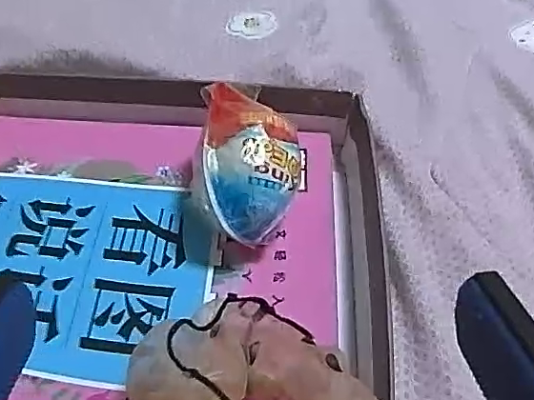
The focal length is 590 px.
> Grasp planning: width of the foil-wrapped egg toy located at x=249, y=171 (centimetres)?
4.7
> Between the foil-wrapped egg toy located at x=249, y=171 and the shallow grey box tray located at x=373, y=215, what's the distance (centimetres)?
6.2
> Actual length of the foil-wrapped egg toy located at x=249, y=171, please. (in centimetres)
6.8
